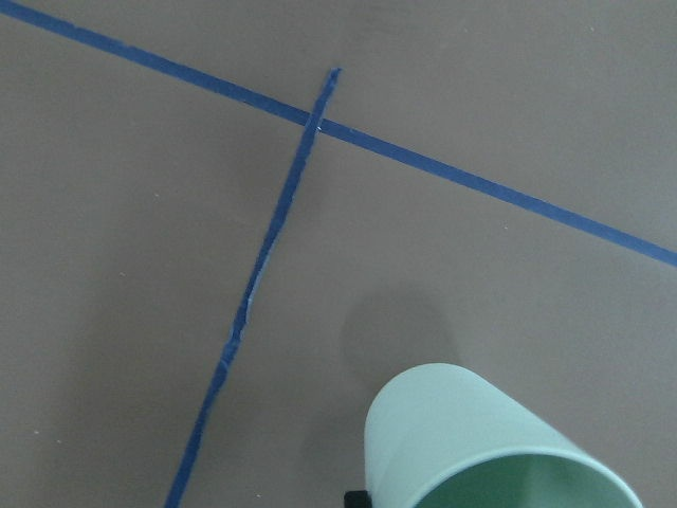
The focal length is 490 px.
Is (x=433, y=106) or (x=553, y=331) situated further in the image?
(x=553, y=331)

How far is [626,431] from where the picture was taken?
0.38 meters

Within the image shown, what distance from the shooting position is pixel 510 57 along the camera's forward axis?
34.0 cm

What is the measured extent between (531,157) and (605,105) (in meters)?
0.07

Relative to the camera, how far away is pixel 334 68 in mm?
331

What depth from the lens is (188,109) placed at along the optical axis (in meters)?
0.33

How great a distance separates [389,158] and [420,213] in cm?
4.4

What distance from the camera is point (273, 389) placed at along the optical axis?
0.35 metres

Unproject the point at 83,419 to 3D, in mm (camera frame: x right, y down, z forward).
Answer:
(-177, 113, 339)

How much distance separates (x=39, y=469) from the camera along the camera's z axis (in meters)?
0.34

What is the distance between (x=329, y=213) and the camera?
13.38 inches

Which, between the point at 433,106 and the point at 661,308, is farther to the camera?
the point at 661,308

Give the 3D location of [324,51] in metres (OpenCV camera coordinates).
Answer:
(-0.010, -0.138, 0.330)

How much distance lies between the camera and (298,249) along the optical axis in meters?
0.34

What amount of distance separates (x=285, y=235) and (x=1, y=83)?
206mm

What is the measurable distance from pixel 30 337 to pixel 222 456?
0.507 feet

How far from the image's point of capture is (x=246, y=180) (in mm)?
333

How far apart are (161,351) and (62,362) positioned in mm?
66

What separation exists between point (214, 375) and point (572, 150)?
300 mm

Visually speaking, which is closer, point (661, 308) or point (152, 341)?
point (152, 341)

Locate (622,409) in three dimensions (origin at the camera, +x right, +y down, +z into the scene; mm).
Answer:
(216, 117, 373)
